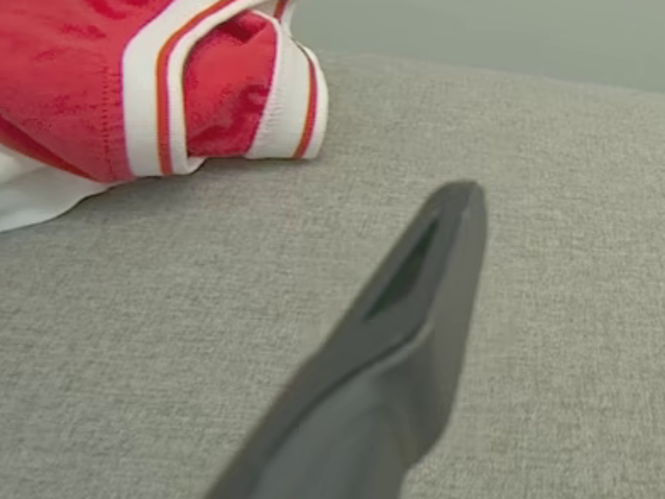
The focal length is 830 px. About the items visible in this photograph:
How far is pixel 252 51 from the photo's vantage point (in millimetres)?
298

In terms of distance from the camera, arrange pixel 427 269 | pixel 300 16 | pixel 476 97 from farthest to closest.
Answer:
pixel 300 16
pixel 476 97
pixel 427 269

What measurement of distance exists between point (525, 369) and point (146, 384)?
9.9 cm

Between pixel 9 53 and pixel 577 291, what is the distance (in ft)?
0.58

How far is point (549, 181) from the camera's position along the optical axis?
1.023 feet

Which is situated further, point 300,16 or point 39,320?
point 300,16

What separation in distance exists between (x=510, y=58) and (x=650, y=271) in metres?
0.42

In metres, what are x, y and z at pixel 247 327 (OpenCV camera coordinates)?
(-0.022, 0.021, 0.255)

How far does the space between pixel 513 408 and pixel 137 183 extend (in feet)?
0.49

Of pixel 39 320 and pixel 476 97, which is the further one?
pixel 476 97

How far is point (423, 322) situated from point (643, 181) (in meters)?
0.25

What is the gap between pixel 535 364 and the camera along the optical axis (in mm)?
241

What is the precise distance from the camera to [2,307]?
0.863ft

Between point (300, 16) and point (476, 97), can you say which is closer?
point (476, 97)

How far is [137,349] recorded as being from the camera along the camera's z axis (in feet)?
0.82

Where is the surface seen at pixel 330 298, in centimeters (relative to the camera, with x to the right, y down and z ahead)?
(0.0, 1.5, 26.2)

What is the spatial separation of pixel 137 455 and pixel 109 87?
10.8 cm

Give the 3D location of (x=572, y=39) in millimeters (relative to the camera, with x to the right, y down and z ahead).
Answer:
(187, -170, 645)

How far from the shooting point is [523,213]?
294mm

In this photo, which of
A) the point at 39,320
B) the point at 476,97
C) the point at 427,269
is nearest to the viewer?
the point at 427,269

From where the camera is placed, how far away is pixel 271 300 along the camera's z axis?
26.3 centimetres

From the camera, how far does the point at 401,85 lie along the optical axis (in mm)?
375

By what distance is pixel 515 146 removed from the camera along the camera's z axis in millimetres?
333
